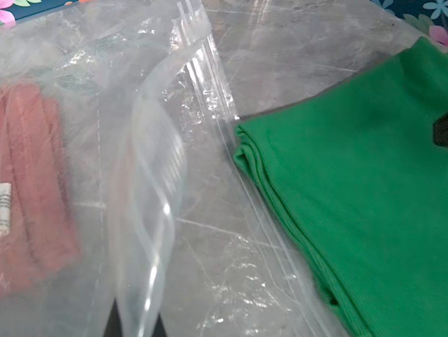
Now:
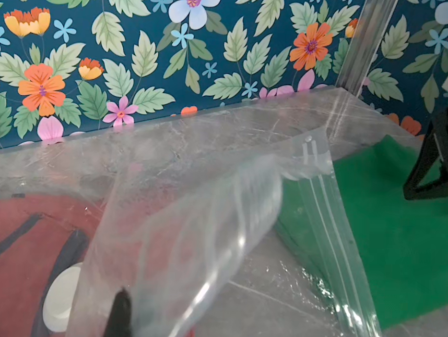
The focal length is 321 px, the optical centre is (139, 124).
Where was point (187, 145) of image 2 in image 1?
[85, 39]
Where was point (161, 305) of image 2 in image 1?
moved
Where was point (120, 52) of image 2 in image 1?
out of view
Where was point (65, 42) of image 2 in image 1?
out of view
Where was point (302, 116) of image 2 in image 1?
out of view
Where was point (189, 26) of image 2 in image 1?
out of view
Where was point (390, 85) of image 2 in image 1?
out of view
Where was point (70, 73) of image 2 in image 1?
out of view
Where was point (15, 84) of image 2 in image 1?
out of view
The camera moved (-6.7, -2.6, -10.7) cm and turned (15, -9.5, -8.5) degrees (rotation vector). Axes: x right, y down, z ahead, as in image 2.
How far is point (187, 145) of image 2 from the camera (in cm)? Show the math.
In image 1: (85, 39)
Lens distortion: small, but non-square pixels can throw off triangulation
Depth: about 50.1 cm
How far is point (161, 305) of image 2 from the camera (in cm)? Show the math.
In image 1: it moved, so can't triangulate
Depth: about 8.1 cm
